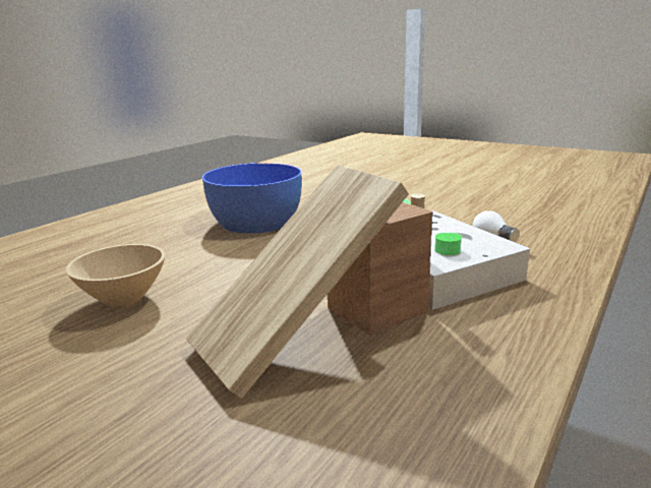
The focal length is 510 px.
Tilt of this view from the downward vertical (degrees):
69 degrees
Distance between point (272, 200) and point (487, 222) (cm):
25.5 centimetres
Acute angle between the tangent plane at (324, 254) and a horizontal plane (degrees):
38 degrees
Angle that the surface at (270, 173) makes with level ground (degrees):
87 degrees
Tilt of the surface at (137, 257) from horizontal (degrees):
61 degrees
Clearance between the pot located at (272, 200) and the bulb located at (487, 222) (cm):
22.0 centimetres
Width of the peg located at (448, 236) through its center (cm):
2.5 centimetres
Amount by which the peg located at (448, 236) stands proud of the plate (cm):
1.4 centimetres
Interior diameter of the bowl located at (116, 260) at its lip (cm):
8.0 centimetres
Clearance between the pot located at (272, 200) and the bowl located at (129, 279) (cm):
13.6 centimetres
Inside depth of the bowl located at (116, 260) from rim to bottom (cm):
3.8 centimetres
